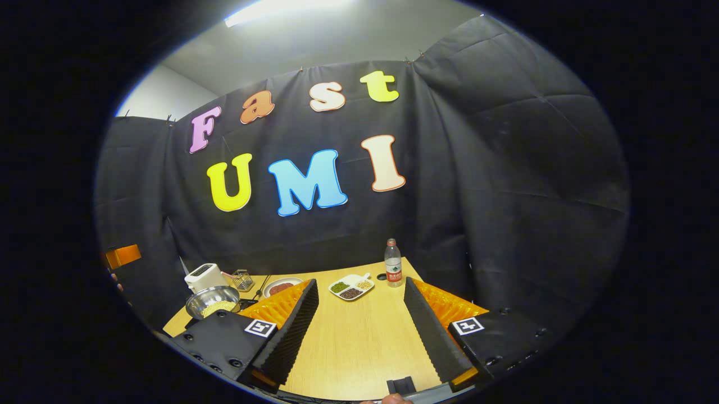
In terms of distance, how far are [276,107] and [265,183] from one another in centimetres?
50.2

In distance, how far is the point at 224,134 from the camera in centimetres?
76.2

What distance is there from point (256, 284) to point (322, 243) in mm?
448

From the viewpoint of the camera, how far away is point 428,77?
75.3 centimetres

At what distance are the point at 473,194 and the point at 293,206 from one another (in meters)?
0.825

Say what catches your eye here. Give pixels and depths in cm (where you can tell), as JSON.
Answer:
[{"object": "pot", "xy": [211, 298]}, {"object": "bottle", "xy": [393, 271], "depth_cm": 61.2}]

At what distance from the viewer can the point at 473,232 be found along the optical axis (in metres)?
0.649

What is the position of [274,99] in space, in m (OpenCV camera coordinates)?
(-0.503, -0.708, 0.783)

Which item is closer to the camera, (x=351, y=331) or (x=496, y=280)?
(x=351, y=331)

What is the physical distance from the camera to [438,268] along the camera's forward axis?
86.3 cm

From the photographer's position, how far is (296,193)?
840mm

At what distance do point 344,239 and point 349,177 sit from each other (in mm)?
349

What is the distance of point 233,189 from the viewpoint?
797 millimetres

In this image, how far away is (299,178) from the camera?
835 mm

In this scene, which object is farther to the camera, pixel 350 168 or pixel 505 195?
pixel 350 168

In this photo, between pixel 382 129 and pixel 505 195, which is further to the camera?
pixel 382 129

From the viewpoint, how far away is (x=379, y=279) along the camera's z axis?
70.3 centimetres

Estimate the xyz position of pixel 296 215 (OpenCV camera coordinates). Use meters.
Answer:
(-0.317, 0.049, 0.849)
